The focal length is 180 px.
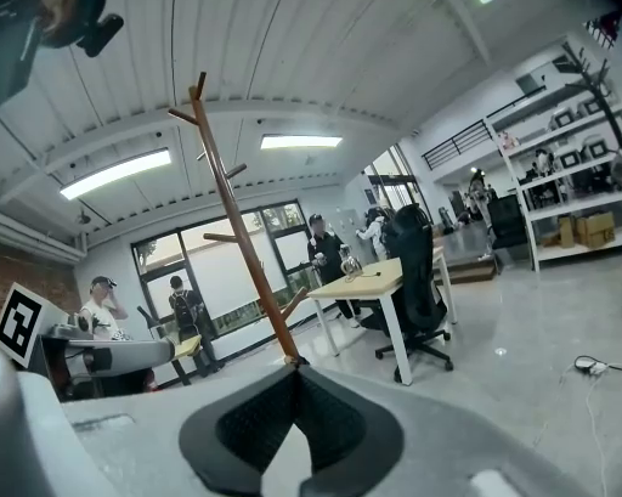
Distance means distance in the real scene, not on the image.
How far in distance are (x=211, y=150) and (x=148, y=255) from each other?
11.229 feet

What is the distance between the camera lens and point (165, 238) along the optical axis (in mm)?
2819

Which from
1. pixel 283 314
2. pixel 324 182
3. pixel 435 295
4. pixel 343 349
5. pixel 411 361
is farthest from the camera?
pixel 324 182

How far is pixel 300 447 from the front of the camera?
75.7cm

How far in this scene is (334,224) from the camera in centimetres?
363.6

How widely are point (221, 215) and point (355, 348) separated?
3.196m

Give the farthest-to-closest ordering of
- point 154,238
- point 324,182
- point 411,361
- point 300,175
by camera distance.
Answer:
point 324,182
point 300,175
point 154,238
point 411,361

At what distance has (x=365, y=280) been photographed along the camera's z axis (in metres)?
1.426

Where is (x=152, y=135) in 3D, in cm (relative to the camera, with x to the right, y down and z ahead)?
(-160.1, -124.7, 141.9)

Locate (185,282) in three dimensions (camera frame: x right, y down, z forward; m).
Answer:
(-2.242, 0.553, 2.820)

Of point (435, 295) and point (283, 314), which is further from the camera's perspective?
point (435, 295)

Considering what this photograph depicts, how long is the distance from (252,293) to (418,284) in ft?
9.813

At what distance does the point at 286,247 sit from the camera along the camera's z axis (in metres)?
3.831

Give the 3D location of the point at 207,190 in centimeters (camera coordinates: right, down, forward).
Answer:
(-177.6, -105.9, 290.4)

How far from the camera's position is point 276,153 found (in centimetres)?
280.2

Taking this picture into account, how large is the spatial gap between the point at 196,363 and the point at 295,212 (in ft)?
11.497

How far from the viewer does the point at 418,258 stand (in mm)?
1032

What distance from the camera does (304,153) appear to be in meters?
3.100

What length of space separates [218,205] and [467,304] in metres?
4.082

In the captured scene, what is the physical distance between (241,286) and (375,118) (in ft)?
12.286

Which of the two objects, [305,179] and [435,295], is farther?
[305,179]

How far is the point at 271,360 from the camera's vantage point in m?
2.214

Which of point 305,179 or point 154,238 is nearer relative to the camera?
point 154,238
